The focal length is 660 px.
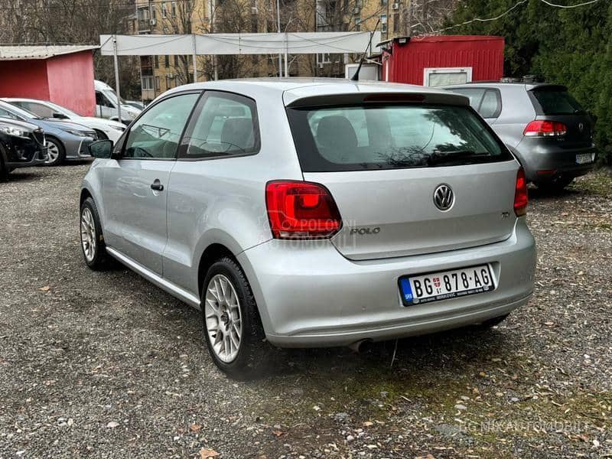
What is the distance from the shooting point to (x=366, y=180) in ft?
10.8

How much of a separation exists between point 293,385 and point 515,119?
684 centimetres

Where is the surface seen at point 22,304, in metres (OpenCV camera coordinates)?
(-2.24, 0.59, 5.21)

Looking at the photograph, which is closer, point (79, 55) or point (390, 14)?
point (79, 55)

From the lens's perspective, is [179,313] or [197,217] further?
[179,313]

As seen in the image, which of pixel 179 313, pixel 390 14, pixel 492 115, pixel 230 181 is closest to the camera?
pixel 230 181

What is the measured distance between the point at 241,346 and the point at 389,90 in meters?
1.62

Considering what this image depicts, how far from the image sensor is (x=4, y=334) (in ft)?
14.9

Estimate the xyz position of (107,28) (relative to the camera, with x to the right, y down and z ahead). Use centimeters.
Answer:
(-1666, -1686, 5541)

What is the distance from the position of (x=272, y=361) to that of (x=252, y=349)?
0.54ft

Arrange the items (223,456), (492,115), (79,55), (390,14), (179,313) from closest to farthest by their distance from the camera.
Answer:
(223,456) → (179,313) → (492,115) → (79,55) → (390,14)

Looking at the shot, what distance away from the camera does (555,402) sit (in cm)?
351

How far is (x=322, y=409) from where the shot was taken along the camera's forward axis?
3.44 metres

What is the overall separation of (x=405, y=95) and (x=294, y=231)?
1.09 metres

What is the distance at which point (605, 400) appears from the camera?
138 inches

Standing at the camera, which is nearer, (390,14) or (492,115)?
(492,115)

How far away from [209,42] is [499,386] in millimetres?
20760

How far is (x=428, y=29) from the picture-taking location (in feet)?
107

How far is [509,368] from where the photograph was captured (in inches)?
155

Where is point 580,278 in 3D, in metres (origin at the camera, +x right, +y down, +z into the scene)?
(2.40, 0.42, 5.77)

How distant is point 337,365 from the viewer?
157 inches

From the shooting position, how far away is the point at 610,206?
933 cm

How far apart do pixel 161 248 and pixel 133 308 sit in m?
0.89
